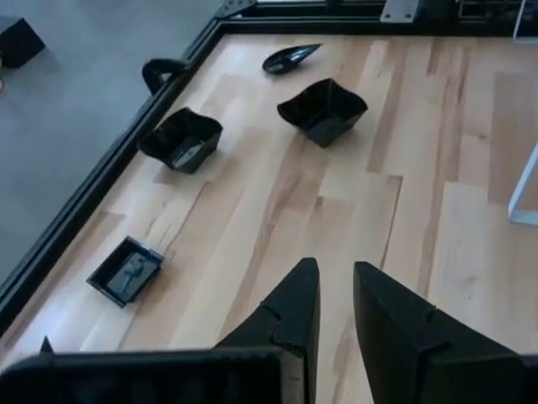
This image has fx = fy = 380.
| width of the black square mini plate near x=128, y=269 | 6.0cm. |
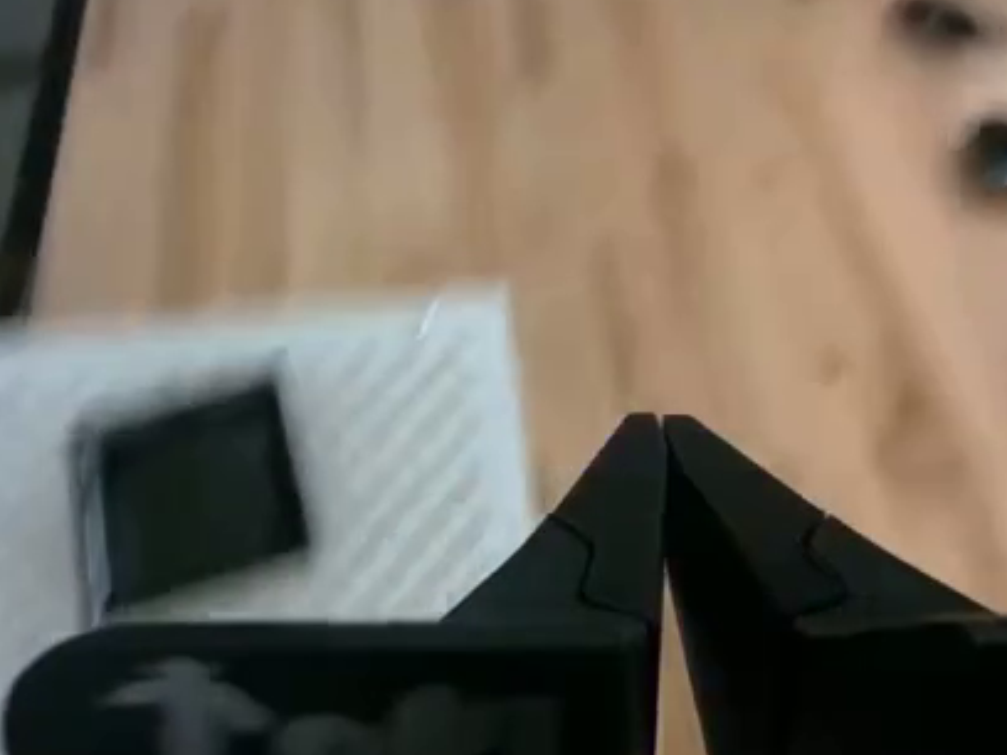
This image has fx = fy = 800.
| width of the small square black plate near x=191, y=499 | 6.4cm. |
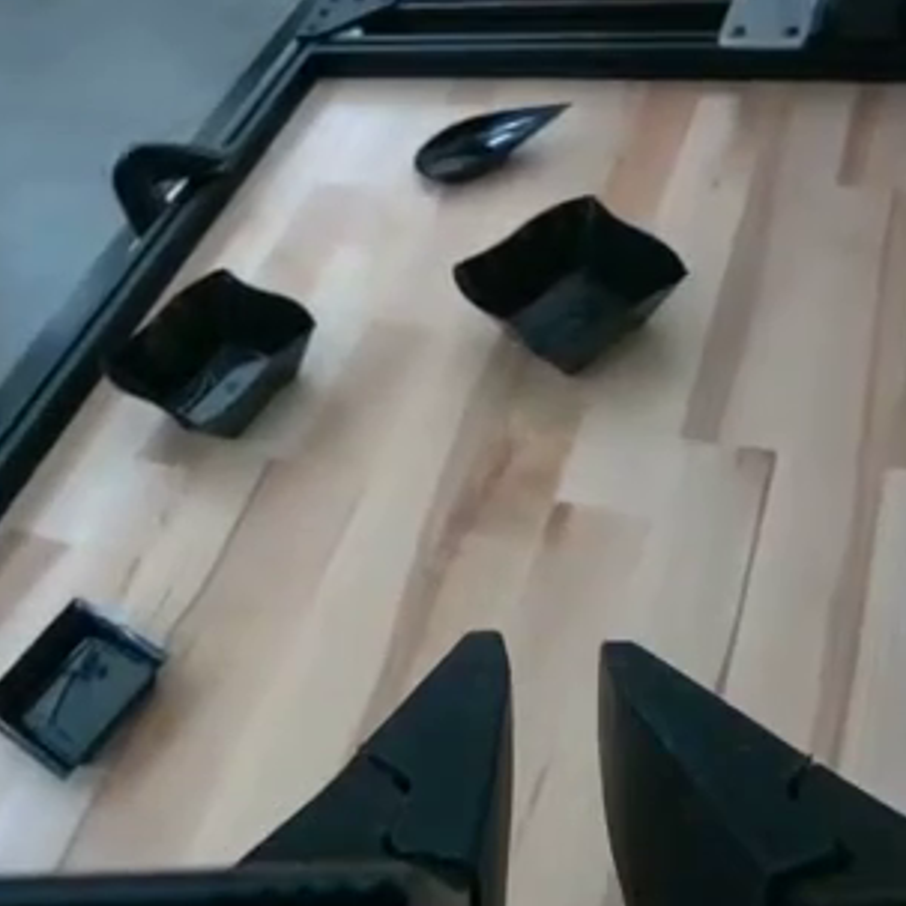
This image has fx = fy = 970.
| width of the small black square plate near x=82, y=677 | 6.3cm. |
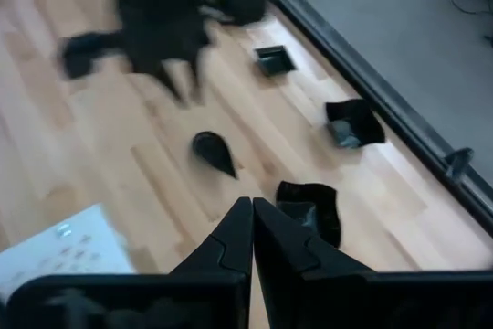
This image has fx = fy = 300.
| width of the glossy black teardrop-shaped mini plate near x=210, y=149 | 4.1cm. |
